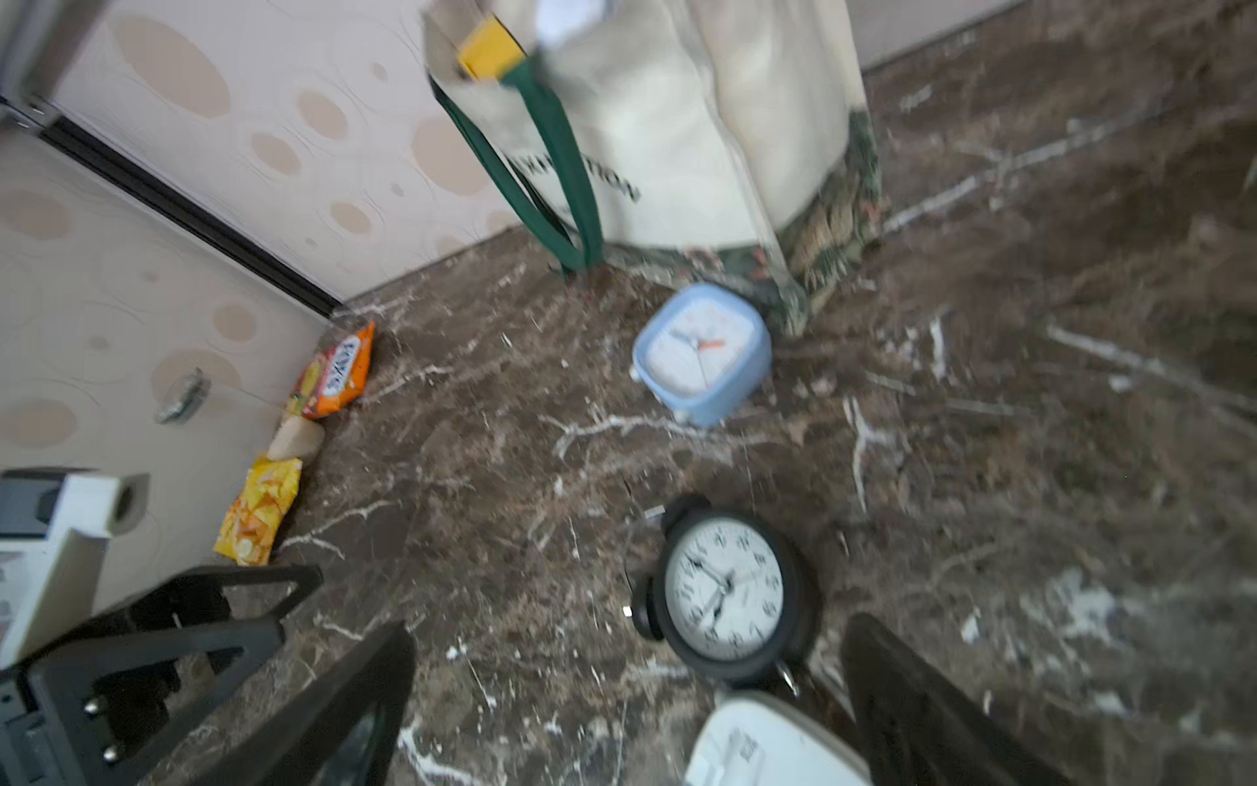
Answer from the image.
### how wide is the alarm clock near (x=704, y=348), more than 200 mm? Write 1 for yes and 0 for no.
0

